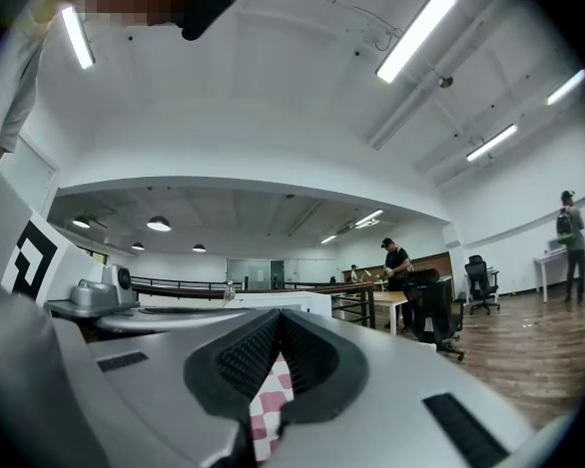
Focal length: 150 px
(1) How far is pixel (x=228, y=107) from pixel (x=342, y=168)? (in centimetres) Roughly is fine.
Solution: 196
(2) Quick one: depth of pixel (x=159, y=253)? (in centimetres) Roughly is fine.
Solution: 449
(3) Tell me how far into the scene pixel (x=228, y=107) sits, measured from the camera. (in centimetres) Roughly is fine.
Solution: 176
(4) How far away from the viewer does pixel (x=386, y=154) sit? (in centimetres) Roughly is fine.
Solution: 261
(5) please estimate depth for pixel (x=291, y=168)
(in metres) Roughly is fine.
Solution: 1.78
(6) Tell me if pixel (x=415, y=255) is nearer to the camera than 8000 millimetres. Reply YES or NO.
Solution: YES.
